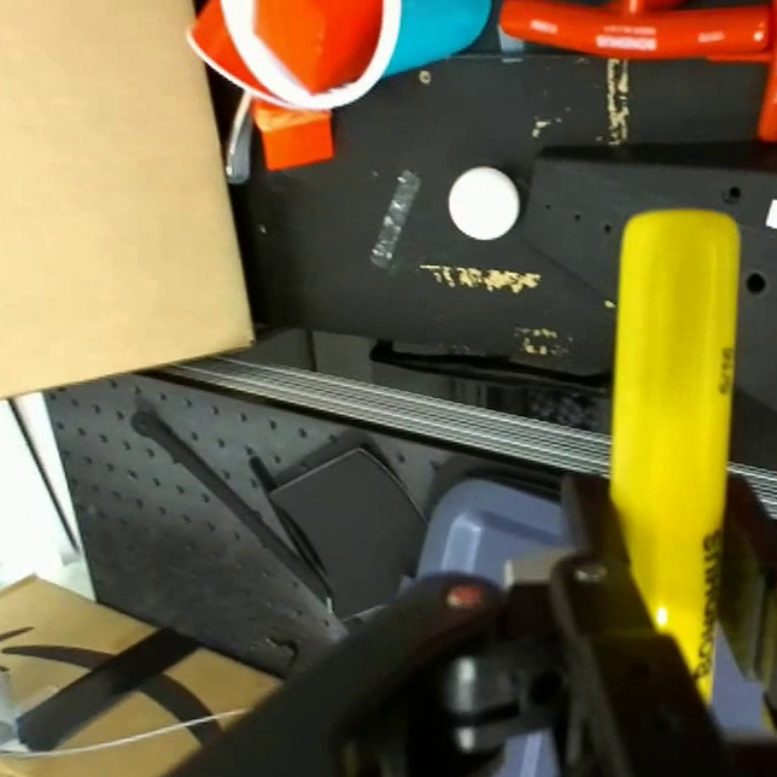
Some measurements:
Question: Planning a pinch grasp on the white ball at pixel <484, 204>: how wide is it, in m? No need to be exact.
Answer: 0.04 m

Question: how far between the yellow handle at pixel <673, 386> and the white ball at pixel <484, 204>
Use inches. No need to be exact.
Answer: 15 in

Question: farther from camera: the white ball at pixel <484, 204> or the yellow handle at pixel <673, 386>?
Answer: the white ball

